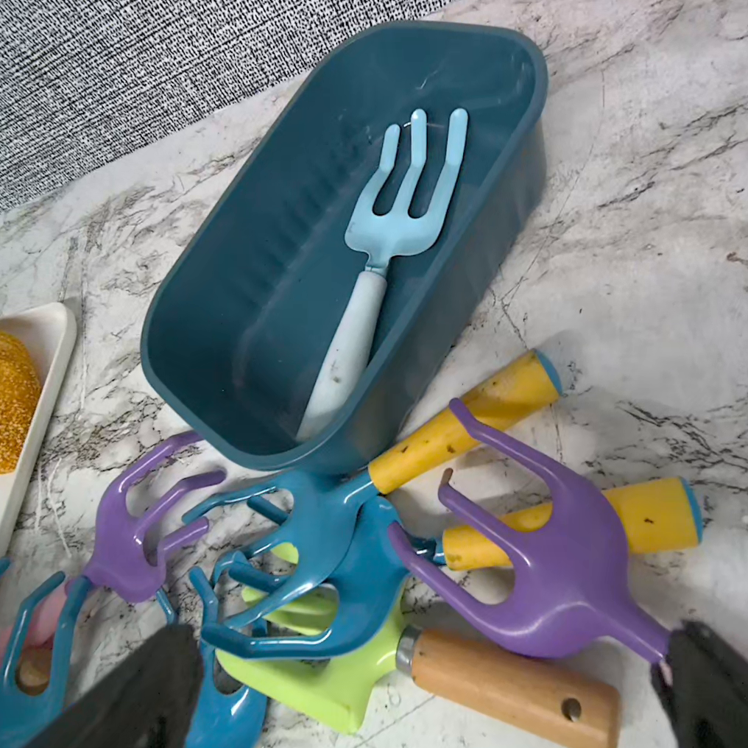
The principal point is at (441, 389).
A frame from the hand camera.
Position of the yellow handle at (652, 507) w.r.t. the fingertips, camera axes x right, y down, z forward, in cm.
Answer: 8.5, -0.4, 9.4
